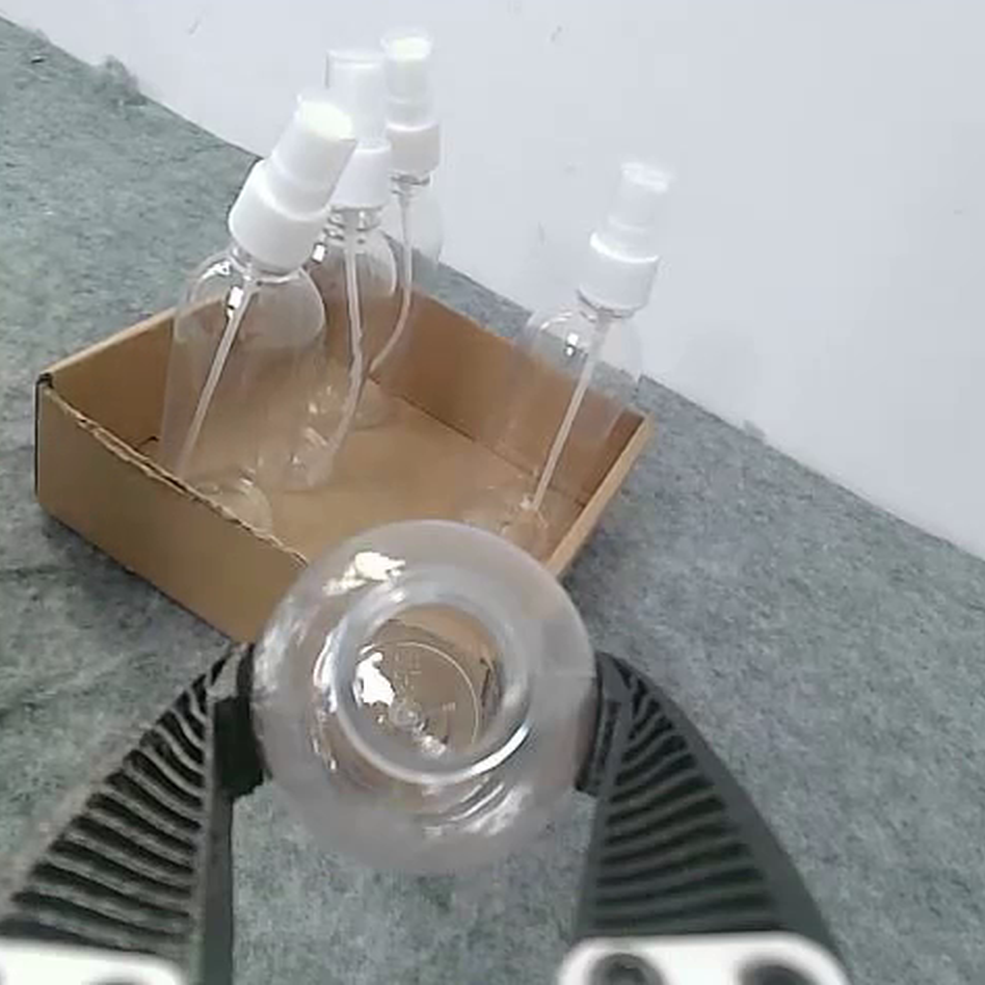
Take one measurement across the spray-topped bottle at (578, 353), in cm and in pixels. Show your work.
Real size ~ 4.6 cm
Edge pixels: (524, 330), (639, 379)
Size in pixels = sqrt((639 - 524)**2 + (379 - 330)**2) = 125 px
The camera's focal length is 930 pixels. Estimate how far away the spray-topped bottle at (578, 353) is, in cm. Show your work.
Depth = focal length * real size / size in pixels = 930 * 4.6 / 125 = 34.2 cm
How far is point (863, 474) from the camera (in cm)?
48.6
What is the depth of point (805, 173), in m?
0.43
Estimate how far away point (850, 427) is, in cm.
47.7
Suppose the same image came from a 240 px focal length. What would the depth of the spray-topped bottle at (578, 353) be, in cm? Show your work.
Depth = focal length * real size / size in pixels = 240 * 4.6 / 125 = 8.8 cm
